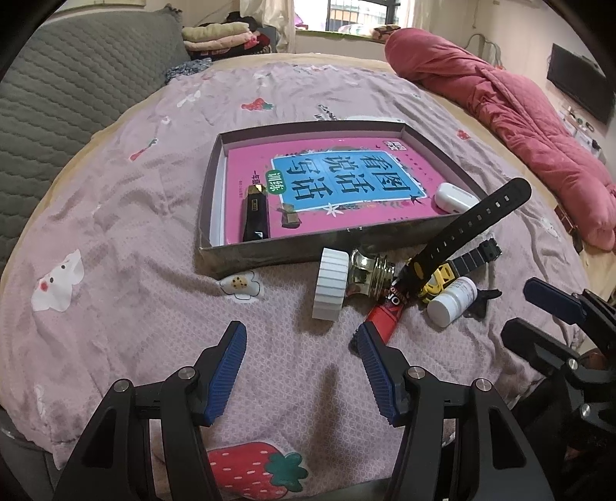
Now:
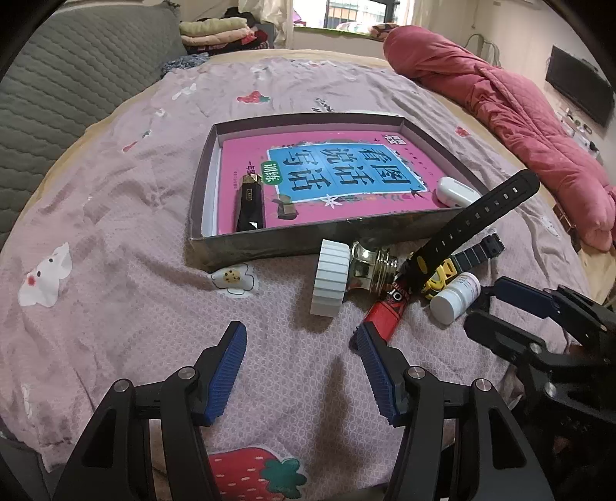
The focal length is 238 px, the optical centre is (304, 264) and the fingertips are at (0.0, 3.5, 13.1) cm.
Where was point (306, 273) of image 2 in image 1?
[309, 280]
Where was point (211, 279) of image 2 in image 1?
[219, 285]
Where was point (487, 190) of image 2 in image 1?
[485, 195]
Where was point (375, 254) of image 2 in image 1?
[373, 261]
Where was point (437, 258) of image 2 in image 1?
[433, 264]
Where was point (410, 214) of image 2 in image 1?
[409, 221]
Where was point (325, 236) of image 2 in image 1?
[326, 244]
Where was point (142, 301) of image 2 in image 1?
[154, 306]
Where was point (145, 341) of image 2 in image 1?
[157, 343]
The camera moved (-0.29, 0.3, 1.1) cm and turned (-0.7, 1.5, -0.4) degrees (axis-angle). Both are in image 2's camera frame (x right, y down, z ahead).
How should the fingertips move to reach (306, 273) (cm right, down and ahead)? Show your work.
In image 1: (309, 280)
Lens distortion: small
With the camera's turn undone = (309, 280) rotated by (0.7, -1.5, 0.4) degrees = (303, 277)
Disparity in y = 277 - 273 = 4 px, too small to triangulate
Estimated depth ≈ 17.9 cm
Right of the camera = (x - centre x) · depth / focal length = (306 - 304) · 17.9 / 238 = 0.2 cm
Down from the camera = (y - centre y) · depth / focal length = (273 - 264) · 17.9 / 238 = 0.7 cm
Offset = (right, down, depth) - fingertips = (0.2, 0.7, 17.9) - (0.0, 3.5, 13.1) = (0.2, -2.8, 4.8) cm
Would closing now pinch that exact spot? no
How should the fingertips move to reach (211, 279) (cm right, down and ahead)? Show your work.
In image 1: (219, 285)
Lens distortion: small
With the camera's turn undone = (219, 285) rotated by (0.7, -1.5, 0.4) degrees = (212, 282)
Disparity in y = 282 - 279 = 3 px, too small to triangulate
Estimated depth ≈ 16.2 cm
Right of the camera ≈ -6.7 cm
Down from the camera ≈ 1.1 cm
Offset = (right, down, depth) - fingertips = (-6.7, 1.1, 16.2) - (0.0, 3.5, 13.1) = (-6.7, -2.4, 3.1) cm
Would closing now pinch that exact spot? no
